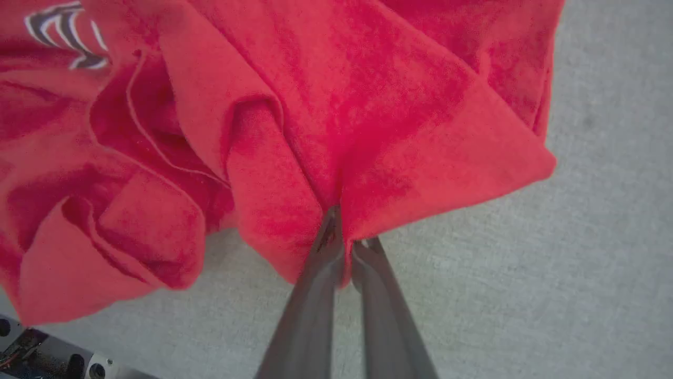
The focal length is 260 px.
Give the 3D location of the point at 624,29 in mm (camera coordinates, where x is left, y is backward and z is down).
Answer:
(-163, -137, -91)

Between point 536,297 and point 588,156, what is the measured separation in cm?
7.7

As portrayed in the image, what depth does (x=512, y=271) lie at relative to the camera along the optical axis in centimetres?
12.7

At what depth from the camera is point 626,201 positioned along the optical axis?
0.420ft

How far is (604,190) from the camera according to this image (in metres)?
0.128

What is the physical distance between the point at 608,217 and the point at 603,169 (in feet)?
0.081

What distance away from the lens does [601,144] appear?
13.0 cm

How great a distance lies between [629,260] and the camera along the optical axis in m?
0.126

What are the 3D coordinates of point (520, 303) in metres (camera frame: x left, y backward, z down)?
(-0.090, -0.126, 0.056)

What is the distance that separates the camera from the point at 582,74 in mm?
132

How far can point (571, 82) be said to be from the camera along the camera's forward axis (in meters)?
0.131

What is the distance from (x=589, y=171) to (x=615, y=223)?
30mm

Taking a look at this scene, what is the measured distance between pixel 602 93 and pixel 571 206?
0.208ft

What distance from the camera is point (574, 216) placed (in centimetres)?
12.8

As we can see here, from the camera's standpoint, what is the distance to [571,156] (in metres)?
0.129

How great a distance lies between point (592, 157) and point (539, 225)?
4.5cm

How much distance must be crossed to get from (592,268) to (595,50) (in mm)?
116

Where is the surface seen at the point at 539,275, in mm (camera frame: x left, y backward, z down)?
(-101, -128, 43)
